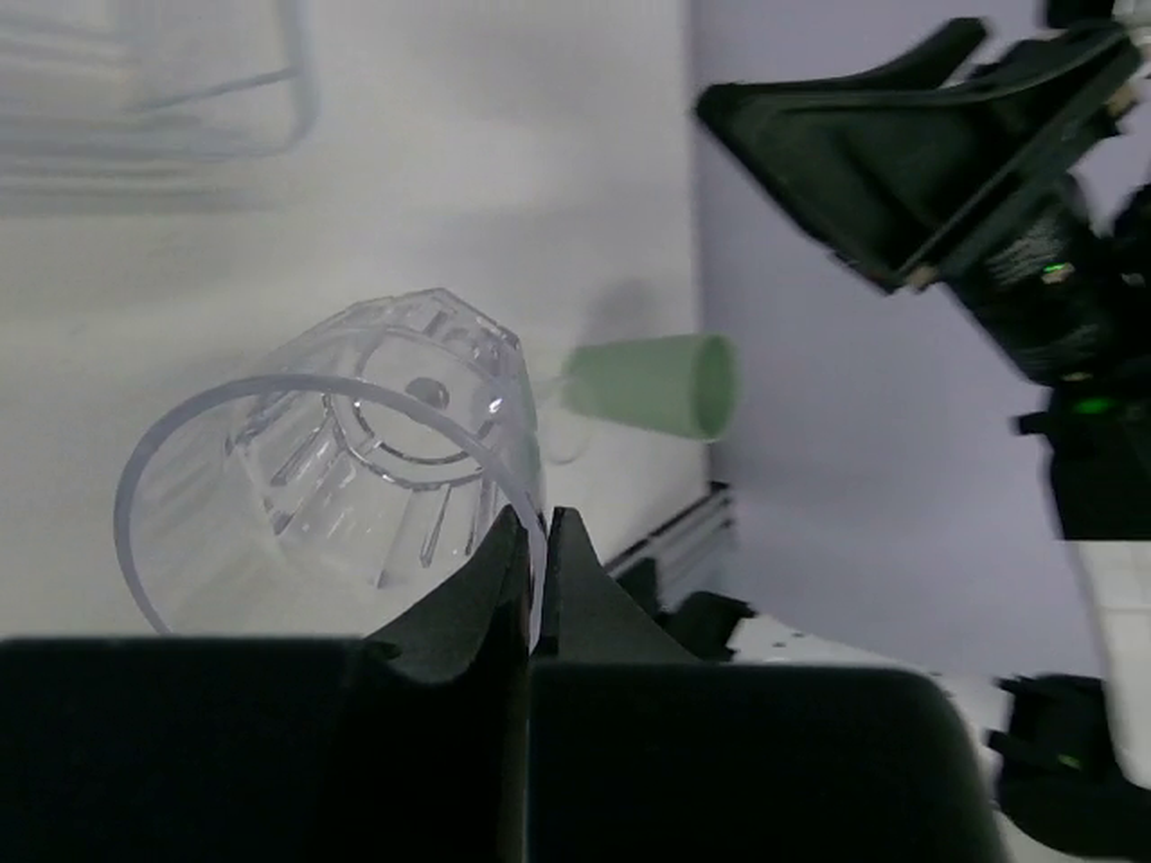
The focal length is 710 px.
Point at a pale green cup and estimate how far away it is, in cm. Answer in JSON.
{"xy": [673, 385], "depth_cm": 53.1}
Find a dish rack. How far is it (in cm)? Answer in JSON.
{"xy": [137, 90], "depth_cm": 33.1}
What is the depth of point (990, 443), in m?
0.698
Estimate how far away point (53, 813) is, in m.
0.029
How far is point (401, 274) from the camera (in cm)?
46.3
